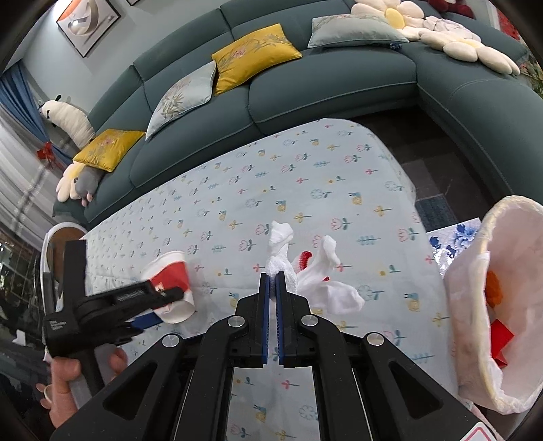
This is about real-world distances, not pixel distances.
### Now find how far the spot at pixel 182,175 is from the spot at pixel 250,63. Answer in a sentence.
From the spot at pixel 250,63 to the spot at pixel 182,175 it is 26.2 inches.

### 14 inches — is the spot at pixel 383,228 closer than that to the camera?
Yes.

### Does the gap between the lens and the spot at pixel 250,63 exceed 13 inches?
Yes.

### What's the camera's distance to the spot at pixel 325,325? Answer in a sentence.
From where the picture was taken, the spot at pixel 325,325 is about 2.9 inches away.

